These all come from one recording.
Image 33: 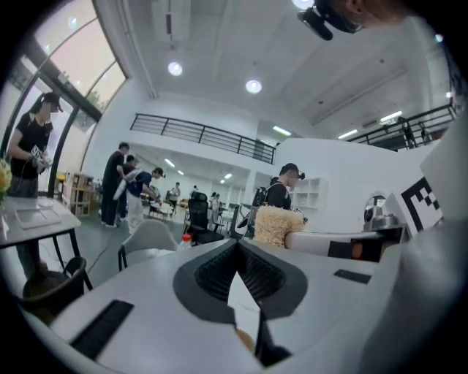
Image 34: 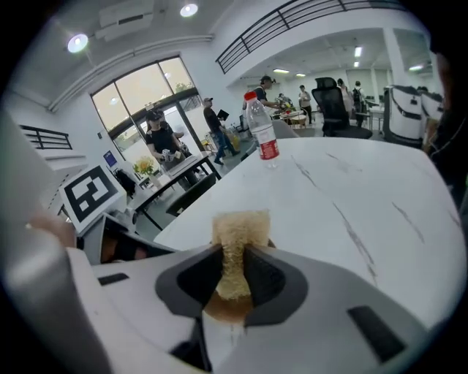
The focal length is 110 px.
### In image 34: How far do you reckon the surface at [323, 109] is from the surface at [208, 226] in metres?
1.83

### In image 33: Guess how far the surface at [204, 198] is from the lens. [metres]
2.15

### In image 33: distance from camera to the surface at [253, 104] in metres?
4.19

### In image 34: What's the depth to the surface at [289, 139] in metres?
0.47

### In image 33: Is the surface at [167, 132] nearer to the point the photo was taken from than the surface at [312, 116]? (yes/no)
yes

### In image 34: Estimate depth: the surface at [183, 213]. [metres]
0.35

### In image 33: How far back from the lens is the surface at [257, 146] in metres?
4.49

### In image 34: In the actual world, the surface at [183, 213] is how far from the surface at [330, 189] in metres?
0.42

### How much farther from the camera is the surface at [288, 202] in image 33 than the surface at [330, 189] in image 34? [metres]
0.87

